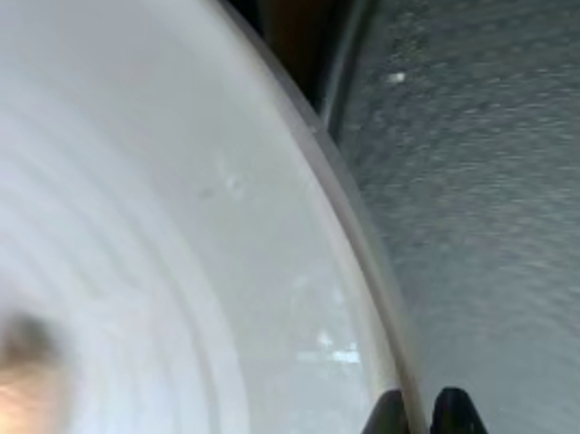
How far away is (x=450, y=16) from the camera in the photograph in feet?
0.534

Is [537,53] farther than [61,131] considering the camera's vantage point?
Yes

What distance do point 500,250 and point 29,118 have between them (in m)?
0.123

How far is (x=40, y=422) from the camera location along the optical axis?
14.3 centimetres

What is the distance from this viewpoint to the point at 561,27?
0.166 metres

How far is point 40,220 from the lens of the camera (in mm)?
132

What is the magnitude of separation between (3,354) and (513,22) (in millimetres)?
130

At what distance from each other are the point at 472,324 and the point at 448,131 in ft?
0.197

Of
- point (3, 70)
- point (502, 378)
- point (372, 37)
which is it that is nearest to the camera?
point (3, 70)

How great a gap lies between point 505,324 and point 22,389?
12.6 cm

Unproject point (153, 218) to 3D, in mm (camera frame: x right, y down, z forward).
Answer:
(-22, 0, 125)

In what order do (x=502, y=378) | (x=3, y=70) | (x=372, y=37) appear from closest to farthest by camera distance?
(x=3, y=70) < (x=372, y=37) < (x=502, y=378)

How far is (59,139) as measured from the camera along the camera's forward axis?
126 mm

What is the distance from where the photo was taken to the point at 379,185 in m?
0.180

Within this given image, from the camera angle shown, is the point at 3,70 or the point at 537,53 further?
the point at 537,53

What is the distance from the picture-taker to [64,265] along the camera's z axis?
0.133 metres

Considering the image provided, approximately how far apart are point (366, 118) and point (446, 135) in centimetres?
2.2

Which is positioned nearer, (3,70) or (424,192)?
(3,70)

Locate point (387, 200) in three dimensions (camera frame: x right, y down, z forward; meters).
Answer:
(0.026, -0.004, 0.182)

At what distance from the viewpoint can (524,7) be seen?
0.163m

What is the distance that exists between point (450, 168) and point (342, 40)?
0.044 meters

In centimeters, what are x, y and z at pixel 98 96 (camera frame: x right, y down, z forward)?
(-3.0, -2.0, 12.1)

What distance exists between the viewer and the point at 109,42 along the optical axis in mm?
118
